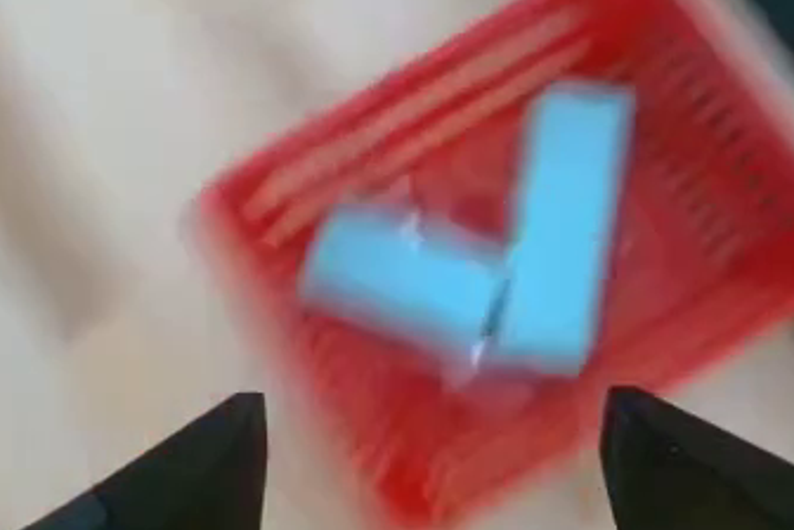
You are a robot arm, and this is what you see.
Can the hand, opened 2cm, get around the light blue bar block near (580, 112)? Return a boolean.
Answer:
false
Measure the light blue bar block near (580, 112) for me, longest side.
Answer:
9.3cm end to end.
